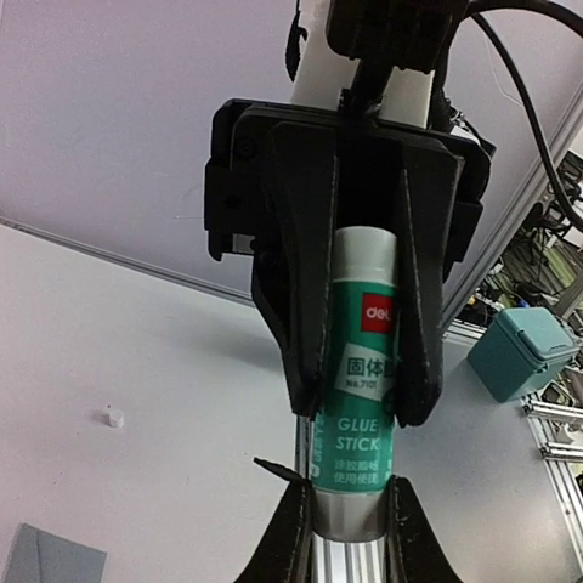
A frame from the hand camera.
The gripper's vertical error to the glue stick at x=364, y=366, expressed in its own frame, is 3 cm up.
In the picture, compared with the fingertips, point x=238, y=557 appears lower.
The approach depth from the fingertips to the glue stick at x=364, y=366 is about 1 cm.
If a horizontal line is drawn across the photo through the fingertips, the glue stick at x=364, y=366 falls above it.
